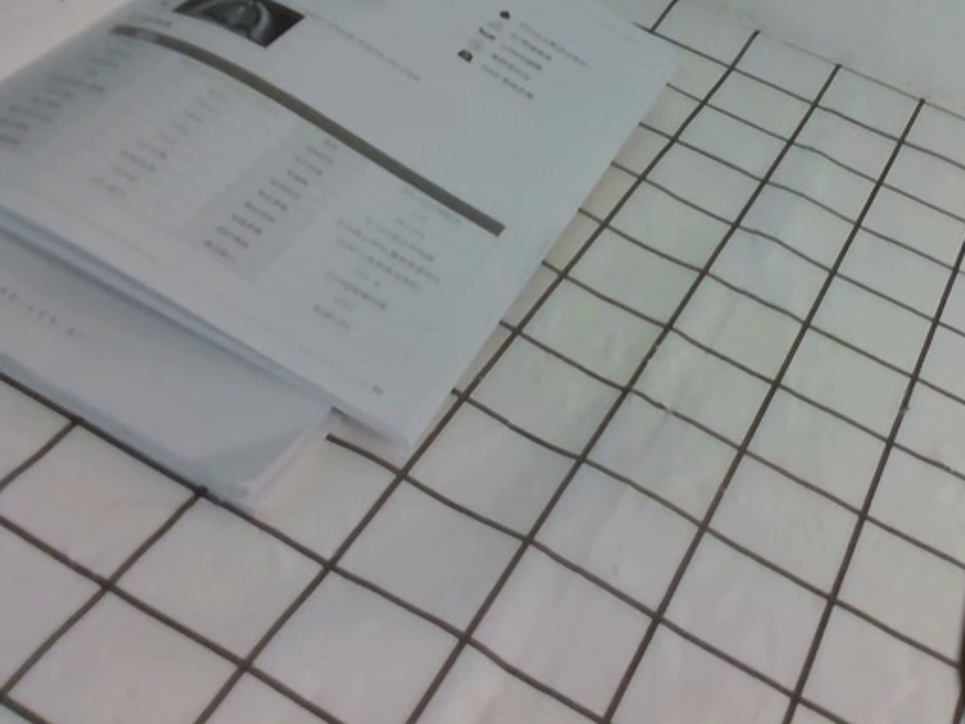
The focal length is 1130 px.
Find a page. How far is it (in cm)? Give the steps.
Location: (328, 148)
Endpoints: (135, 8), (539, 263)
Size in the image = sqrt((539 - 135)^2 + (263 - 8)^2) = 478 px
Physical size: about 20.5 cm
Distance = focal length * physical size / size in the image = 1130 * 20.5 / 478 = 48.5 cm
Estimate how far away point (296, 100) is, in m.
0.47
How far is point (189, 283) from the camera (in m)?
0.39
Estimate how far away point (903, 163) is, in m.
0.58
